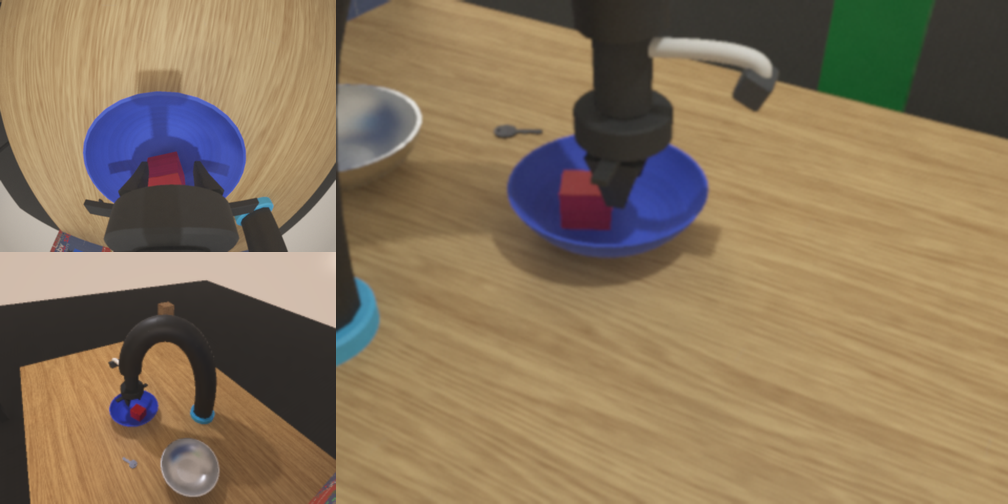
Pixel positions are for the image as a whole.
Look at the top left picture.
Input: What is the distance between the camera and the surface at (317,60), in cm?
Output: 11.8 centimeters
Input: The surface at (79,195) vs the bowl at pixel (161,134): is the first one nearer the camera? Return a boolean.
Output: false
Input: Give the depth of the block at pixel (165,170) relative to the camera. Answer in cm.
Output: 15.1 centimeters
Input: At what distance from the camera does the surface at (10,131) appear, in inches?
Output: 7.1 inches
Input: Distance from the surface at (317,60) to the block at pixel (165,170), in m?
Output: 0.262 meters
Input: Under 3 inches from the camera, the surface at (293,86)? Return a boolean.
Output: false
